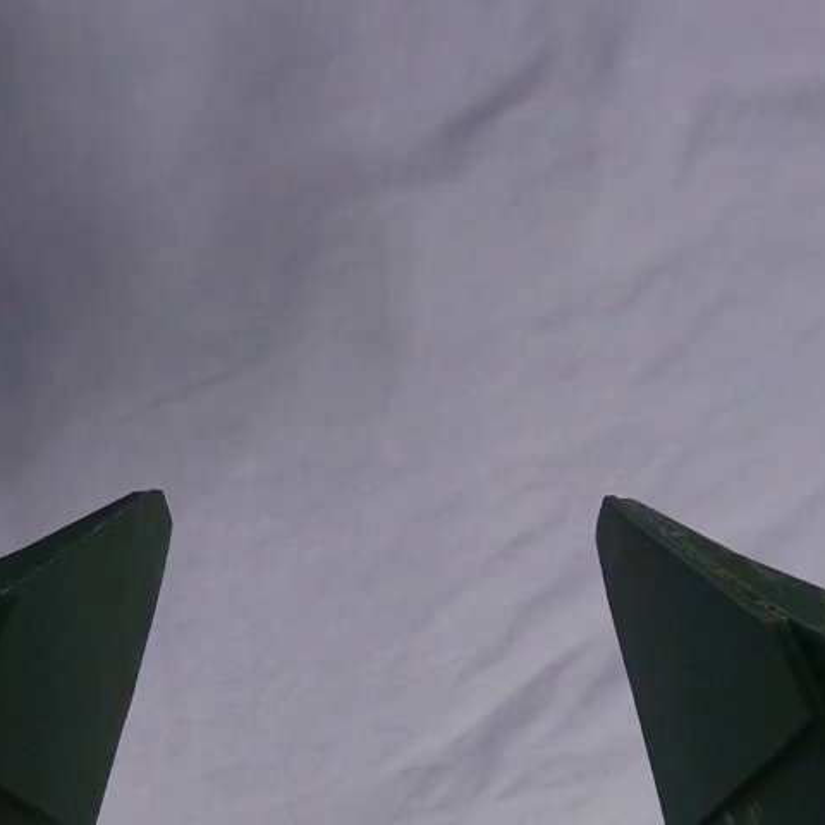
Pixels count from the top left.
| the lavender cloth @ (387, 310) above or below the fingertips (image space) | above |
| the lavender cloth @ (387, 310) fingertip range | 8.1 centimeters |
